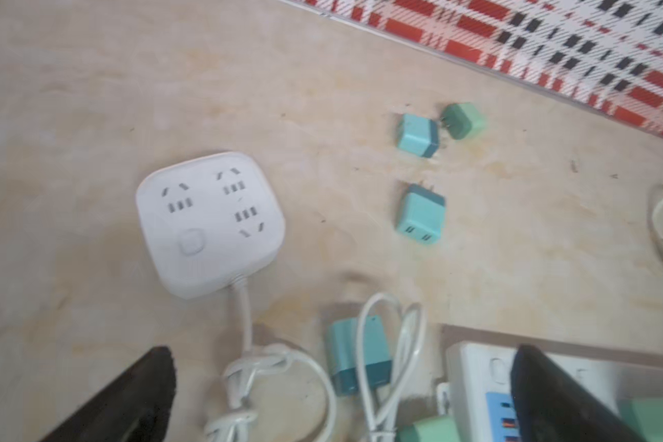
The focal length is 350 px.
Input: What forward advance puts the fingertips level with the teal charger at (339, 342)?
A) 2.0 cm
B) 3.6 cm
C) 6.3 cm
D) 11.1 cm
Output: D
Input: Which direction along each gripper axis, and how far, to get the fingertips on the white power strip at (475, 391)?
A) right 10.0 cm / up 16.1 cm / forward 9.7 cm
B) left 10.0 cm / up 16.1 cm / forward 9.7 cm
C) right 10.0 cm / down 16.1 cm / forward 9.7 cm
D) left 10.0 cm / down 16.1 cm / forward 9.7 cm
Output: C
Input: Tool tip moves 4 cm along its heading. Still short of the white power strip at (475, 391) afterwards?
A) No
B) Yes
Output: B
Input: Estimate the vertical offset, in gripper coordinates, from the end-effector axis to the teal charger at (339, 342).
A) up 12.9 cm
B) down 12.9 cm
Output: B
